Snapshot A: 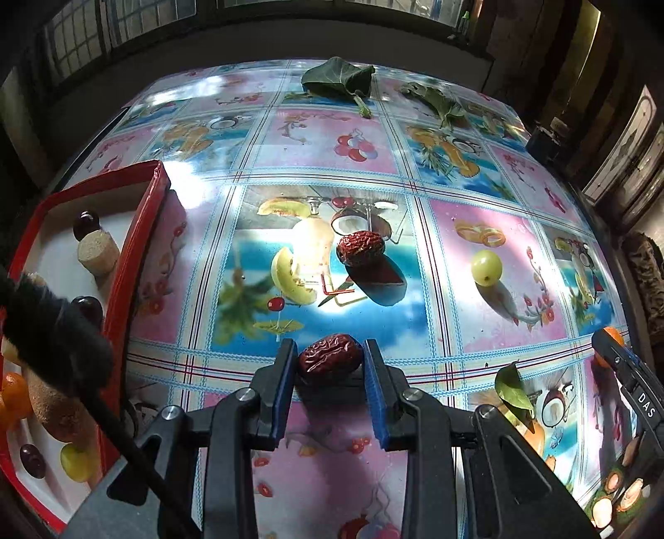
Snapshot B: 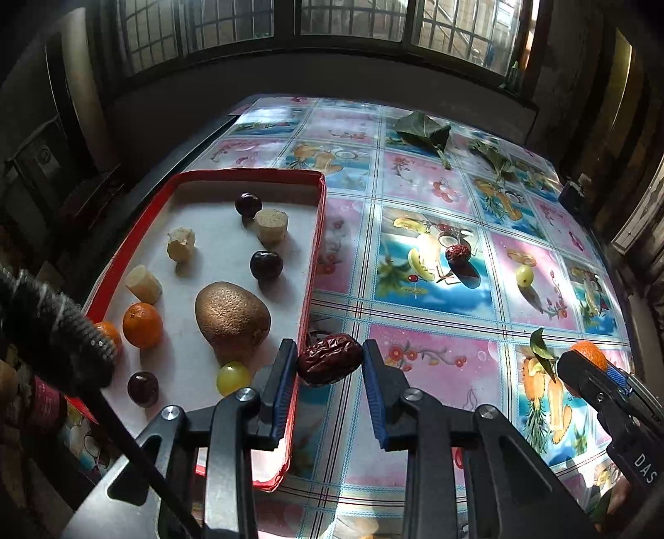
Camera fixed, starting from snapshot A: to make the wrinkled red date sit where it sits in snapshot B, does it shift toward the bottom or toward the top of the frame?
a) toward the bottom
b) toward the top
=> a
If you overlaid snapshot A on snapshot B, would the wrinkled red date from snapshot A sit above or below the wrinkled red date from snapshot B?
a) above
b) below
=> a
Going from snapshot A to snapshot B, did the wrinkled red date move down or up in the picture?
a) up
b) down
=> b
